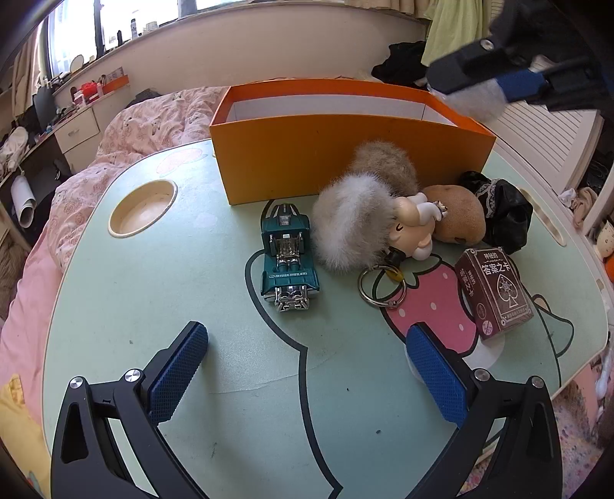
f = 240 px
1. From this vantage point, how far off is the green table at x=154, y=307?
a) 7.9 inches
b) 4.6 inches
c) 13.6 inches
b)
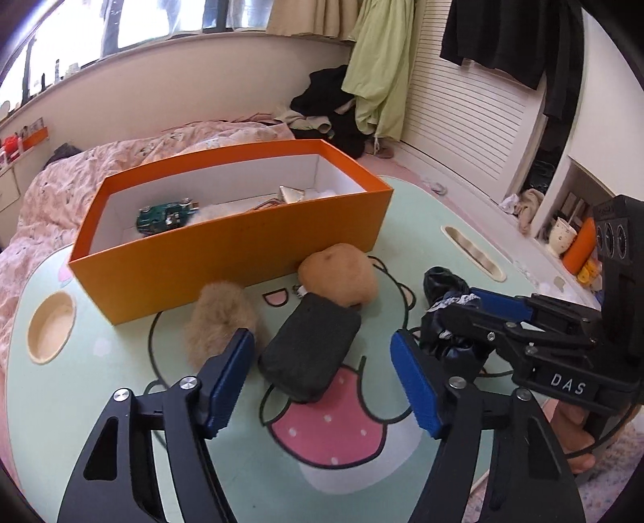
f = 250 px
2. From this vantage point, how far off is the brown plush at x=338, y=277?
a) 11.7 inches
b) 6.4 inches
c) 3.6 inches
b)
